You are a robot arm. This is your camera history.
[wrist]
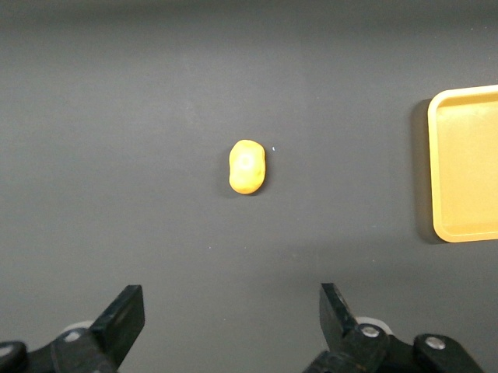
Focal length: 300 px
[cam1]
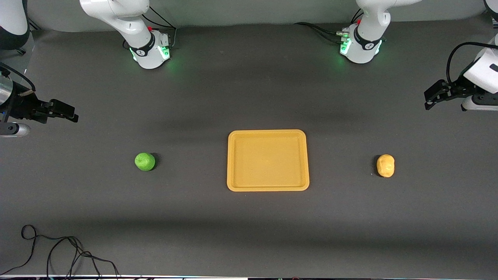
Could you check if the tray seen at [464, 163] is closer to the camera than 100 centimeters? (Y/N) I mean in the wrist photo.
Y
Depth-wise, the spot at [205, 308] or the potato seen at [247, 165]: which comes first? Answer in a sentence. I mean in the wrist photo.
In the depth comparison of the spot at [205, 308] and the potato seen at [247, 165], the closer one is the potato seen at [247, 165].
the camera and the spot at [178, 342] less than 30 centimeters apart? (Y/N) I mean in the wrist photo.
N
